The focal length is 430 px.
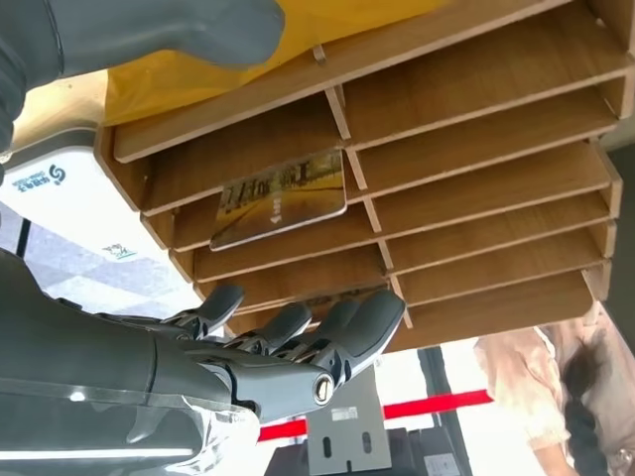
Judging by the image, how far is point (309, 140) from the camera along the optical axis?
0.178 metres

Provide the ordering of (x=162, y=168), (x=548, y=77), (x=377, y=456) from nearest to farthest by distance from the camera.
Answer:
(x=548, y=77), (x=162, y=168), (x=377, y=456)

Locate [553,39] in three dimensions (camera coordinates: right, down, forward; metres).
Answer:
(0.087, -0.074, 0.165)

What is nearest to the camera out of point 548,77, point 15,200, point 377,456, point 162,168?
point 548,77

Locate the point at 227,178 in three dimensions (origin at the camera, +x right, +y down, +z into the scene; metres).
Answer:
(-0.039, -0.026, 0.183)

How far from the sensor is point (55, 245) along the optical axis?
5.845 ft

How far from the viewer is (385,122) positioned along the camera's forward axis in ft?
0.559

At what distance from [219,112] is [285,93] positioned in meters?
0.028

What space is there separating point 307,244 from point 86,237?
0.609 feet

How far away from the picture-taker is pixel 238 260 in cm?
21.7

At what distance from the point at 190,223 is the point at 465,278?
145mm

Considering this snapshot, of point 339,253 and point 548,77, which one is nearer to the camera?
point 548,77

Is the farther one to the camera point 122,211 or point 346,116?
point 122,211

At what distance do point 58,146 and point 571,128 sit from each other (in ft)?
0.821

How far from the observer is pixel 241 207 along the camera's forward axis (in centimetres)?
16.9

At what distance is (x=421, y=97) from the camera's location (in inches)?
6.72

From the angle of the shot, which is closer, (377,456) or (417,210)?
(417,210)

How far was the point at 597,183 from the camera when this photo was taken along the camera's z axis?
18.4 centimetres

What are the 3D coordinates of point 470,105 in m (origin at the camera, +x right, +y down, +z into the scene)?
(0.056, -0.049, 0.162)

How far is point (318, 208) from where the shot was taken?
15.1 cm

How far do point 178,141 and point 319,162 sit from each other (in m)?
0.058

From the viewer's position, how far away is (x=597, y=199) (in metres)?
0.199

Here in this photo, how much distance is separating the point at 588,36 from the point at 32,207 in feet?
0.999
